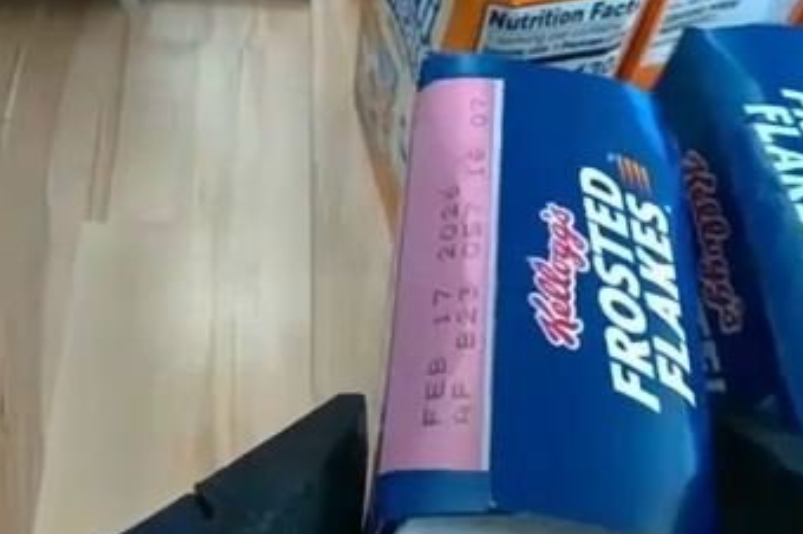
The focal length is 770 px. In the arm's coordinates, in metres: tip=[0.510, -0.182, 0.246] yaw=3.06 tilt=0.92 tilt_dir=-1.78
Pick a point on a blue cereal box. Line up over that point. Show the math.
Blue cereal box: pixel (542, 492)
Spot straight below the gripper: (540, 421)
Error right in the picture ≈ -0.008 m
Error up in the picture ≈ -0.019 m
Picture right, in the arm's axes = (cos(yaw), sin(yaw)) = (cos(3.06), sin(3.06)) = (-0.997, 0.082)
Picture up, in the arm's axes = (-sin(yaw), cos(yaw)) = (-0.082, -0.997)
Move = error right × picture right + error up × picture up = -0.008 × (-0.997, 0.082) + (-0.019) × (-0.082, -0.997) = (0.010, 0.018) m
Target = tip + move = (0.510, -0.182) + (0.010, 0.018) = (0.520, -0.164) m
Distance to move = √(0.010² + 0.018²) = 0.021 m
Already lined up (within 0.02 m)? 0.021 ≥ 0.02, so no
